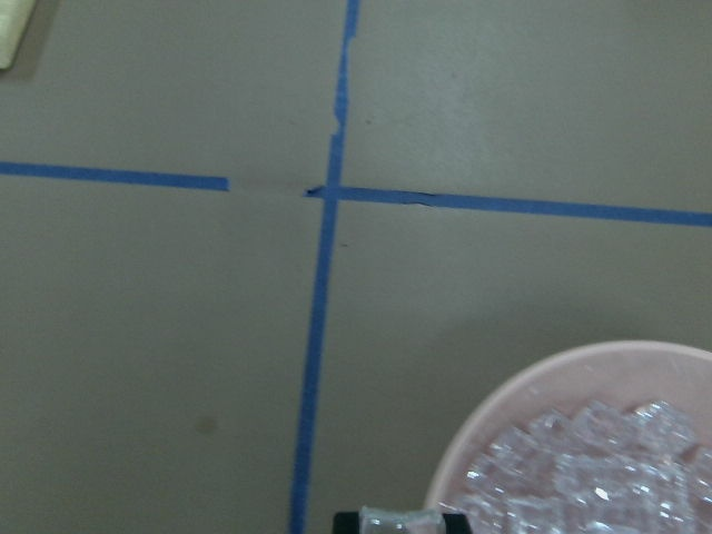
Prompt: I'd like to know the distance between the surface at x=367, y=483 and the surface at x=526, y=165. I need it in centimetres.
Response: 23.4 cm

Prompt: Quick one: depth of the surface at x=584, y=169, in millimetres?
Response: 357 mm

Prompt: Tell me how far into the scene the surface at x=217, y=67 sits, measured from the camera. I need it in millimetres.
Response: 391 mm

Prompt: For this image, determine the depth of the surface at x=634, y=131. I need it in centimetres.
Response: 36.6 cm

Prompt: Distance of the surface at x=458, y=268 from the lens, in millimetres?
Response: 337 mm

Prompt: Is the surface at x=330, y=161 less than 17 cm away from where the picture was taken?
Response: no

